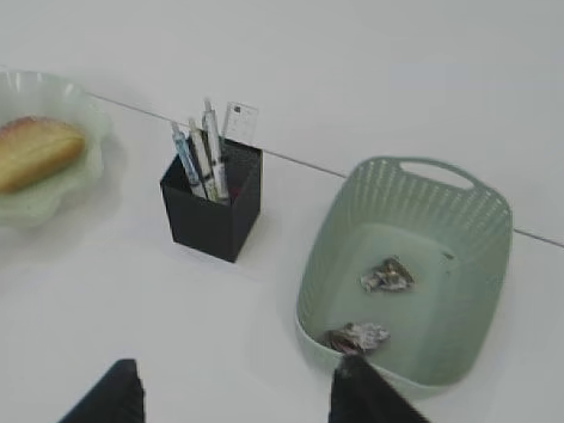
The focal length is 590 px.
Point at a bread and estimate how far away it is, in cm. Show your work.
Pixel: (29, 148)
Edge pixels: (11, 122), (39, 179)
Apparent size = sqrt((39 - 11)^2 + (179 - 122)^2) = 64 px
Actual size: about 6.5 cm
Depth = focal length * actual size / apparent size = 590 * 6.5 / 64 = 59.9 cm
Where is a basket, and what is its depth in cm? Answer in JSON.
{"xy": [448, 232], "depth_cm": 59.0}
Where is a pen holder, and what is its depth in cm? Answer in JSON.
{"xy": [215, 228], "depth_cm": 55.3}
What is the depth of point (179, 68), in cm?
74.3
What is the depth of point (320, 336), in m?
0.556
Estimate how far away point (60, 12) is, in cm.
80.0
